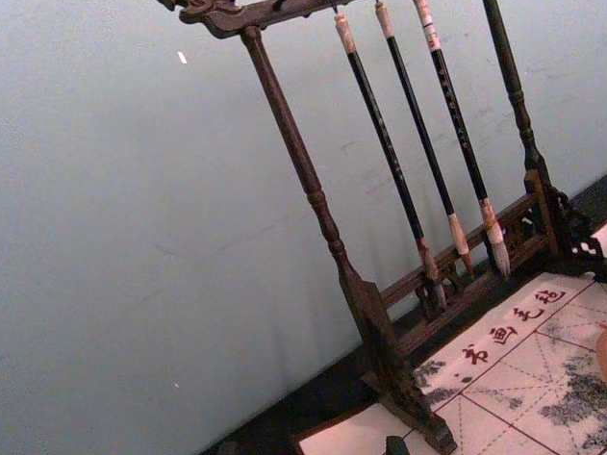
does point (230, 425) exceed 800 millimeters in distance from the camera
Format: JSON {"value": false}
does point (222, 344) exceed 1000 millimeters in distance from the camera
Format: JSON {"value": false}
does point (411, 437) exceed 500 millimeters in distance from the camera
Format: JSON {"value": false}
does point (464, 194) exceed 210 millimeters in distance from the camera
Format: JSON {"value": true}
